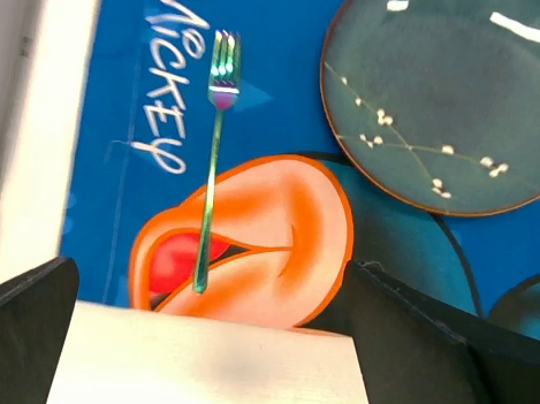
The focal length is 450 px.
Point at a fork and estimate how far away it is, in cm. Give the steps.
Position in the image: (225, 76)
Opposite edges: (201, 293), (229, 32)
Span in pixels = sqrt((229 - 201)^2 + (293 - 32)^2) = 262 px
Physical span: about 21.7 cm
Distance = focal length * physical span / span in pixels = 450 * 21.7 / 262 = 37.3 cm
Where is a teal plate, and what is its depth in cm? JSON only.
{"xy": [459, 67], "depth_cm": 36.3}
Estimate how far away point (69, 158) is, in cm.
37.3
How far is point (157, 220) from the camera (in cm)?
36.3
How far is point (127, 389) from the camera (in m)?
0.351
